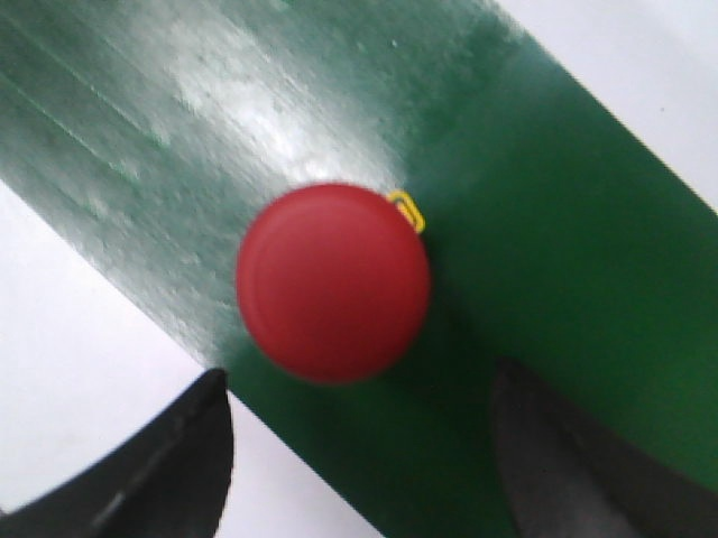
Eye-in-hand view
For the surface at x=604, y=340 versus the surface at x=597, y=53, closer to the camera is the surface at x=604, y=340.
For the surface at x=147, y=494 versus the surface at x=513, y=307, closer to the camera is the surface at x=147, y=494.
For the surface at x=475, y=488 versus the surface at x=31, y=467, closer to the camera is the surface at x=475, y=488.
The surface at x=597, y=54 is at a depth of 24.2 cm.
